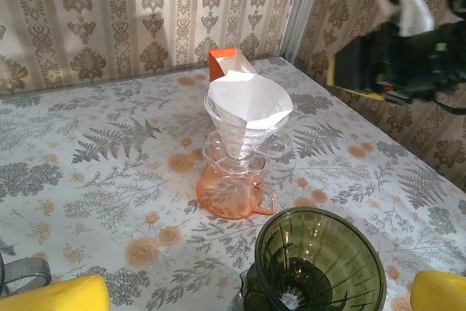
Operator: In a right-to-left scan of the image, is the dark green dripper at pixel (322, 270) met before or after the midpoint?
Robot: before
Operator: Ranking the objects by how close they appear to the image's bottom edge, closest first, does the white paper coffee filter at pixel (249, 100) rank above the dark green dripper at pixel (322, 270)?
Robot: no
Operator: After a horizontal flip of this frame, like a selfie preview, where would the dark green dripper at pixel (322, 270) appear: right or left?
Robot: left
